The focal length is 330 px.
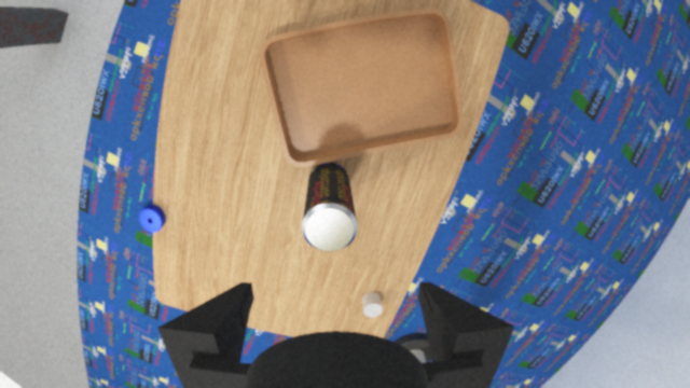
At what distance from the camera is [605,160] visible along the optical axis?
0.444 meters

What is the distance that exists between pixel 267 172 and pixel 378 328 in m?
0.329

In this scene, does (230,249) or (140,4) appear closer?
(140,4)

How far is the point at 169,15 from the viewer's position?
13.27 inches

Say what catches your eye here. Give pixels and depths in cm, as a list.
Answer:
- gear (152,218): 42.5 cm
- can (329,209): 30.3 cm
- cap (372,304): 48.7 cm

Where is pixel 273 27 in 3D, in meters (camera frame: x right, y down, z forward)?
(-0.085, -0.197, 0.355)

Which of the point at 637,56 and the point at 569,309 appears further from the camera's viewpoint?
the point at 569,309

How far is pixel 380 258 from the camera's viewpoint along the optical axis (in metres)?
0.487

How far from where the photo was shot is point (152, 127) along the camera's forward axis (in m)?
0.392

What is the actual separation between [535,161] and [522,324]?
354mm

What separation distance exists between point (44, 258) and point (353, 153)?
227.5 centimetres

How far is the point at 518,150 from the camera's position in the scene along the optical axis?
16.97 inches

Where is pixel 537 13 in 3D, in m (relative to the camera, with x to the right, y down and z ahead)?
(0.261, -0.245, 0.354)

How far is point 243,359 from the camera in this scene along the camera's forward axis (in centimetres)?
57.0

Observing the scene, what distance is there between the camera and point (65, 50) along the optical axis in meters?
1.068

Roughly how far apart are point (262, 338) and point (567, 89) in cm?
64.6

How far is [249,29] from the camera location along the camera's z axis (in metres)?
0.354
